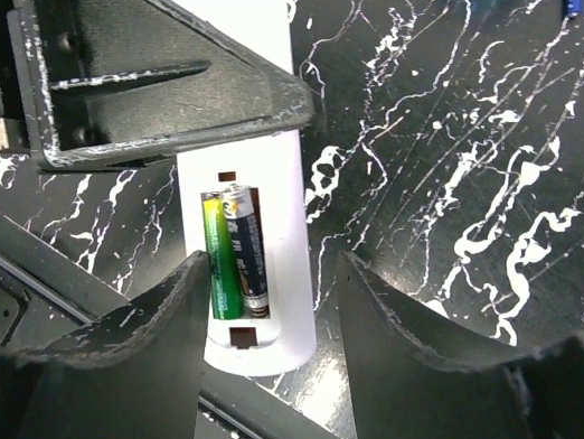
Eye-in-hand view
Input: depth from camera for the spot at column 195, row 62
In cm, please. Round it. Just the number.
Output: 14
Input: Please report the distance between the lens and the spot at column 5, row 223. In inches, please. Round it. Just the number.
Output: 16
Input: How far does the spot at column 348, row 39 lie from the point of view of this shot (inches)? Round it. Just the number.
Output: 15
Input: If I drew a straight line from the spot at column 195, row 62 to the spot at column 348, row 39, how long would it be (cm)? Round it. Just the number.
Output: 28
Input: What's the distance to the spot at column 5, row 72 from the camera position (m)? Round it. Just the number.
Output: 0.13
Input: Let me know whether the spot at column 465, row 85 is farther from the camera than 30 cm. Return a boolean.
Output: true
